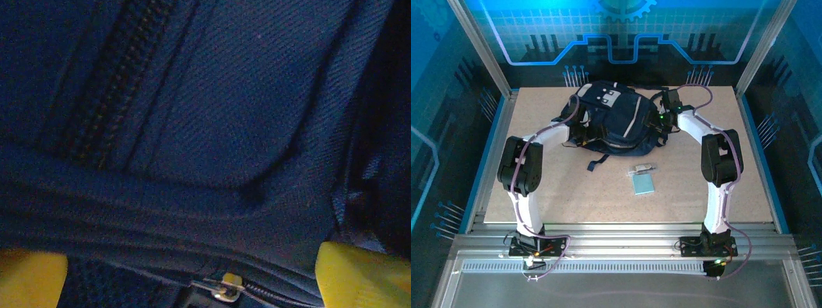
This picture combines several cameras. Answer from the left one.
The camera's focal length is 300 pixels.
> The zip seen at 124,60 is the target. How far do I shift sideways and vertically to align? Roughly is fine. Don't use digits.
left by one centimetre / up by six centimetres
> At what distance from the camera does the zip seen at 124,60 appear? Roughly is fine. Don't use digits.
seven centimetres
